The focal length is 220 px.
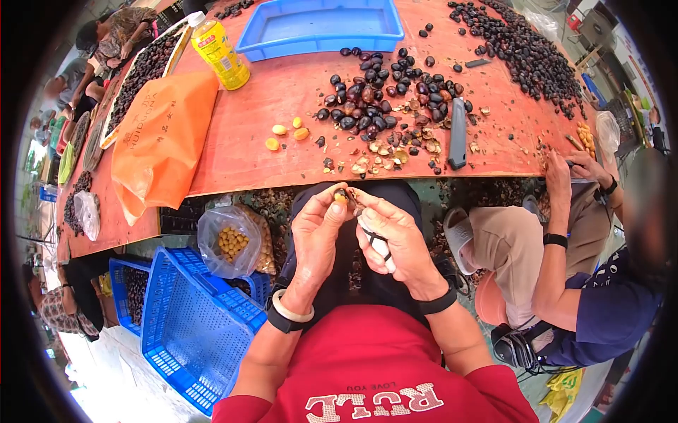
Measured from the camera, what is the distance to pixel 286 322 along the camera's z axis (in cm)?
26.2

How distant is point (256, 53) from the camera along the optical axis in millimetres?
358

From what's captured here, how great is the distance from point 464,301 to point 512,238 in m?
0.520

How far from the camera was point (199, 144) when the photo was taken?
1.138 ft

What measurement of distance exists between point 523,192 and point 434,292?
0.855m

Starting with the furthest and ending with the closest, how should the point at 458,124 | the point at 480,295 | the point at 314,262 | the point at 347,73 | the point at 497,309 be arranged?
1. the point at 480,295
2. the point at 497,309
3. the point at 347,73
4. the point at 458,124
5. the point at 314,262

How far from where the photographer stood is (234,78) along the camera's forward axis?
35.2 centimetres

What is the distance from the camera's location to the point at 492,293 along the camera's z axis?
61.4 centimetres

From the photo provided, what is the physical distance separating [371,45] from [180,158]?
454 mm

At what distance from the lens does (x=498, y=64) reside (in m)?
0.384

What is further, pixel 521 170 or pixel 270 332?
pixel 521 170

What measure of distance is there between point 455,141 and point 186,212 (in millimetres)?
848

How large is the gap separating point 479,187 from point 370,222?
684 mm

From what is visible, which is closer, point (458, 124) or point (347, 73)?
point (458, 124)

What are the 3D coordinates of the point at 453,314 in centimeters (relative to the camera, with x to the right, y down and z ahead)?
(15.7, 15.5, 25.9)

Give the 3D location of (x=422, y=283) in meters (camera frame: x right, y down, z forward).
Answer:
(0.101, 0.097, 0.256)

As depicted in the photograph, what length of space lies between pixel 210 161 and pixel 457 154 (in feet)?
1.517

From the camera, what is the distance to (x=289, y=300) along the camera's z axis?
0.883 feet

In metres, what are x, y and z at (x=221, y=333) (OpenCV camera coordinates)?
(-0.409, 0.416, 0.548)

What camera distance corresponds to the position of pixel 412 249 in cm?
24.4

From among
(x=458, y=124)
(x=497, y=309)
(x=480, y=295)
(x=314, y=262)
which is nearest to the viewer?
(x=314, y=262)

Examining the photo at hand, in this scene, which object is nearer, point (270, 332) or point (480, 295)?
point (270, 332)

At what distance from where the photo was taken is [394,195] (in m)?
0.370
